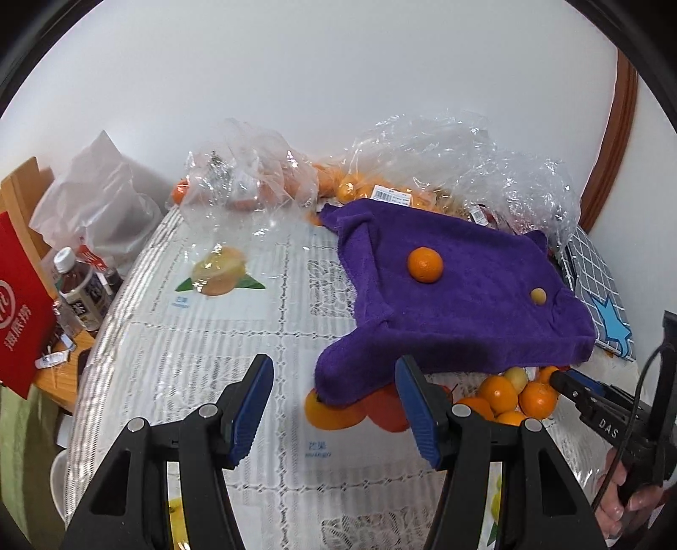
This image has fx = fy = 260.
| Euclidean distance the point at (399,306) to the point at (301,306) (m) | 0.093 |
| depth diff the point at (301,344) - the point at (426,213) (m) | -0.125 |
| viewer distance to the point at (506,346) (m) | 0.192 |
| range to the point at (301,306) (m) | 0.233 |
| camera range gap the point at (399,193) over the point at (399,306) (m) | 0.116 |
